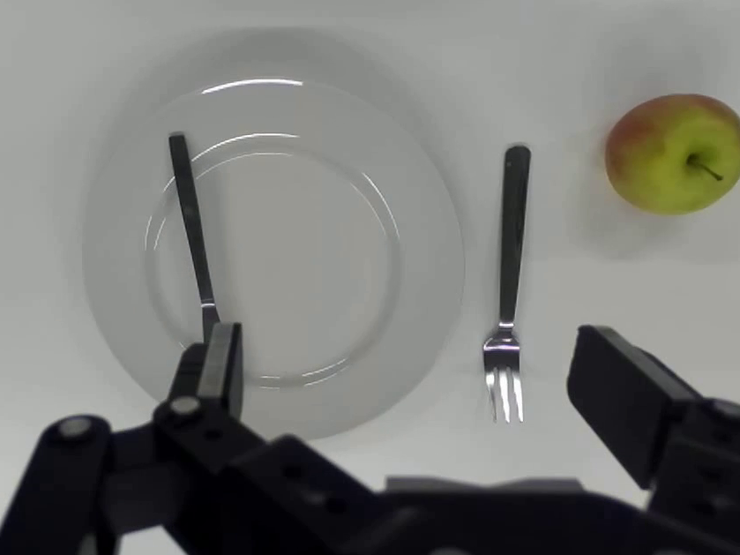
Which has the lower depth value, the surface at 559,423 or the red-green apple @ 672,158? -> the red-green apple @ 672,158
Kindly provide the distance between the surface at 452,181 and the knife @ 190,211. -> about 17.3 cm
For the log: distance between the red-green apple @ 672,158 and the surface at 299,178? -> about 21.0 cm
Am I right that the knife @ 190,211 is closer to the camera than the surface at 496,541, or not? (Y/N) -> N
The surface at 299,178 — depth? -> about 39.4 cm
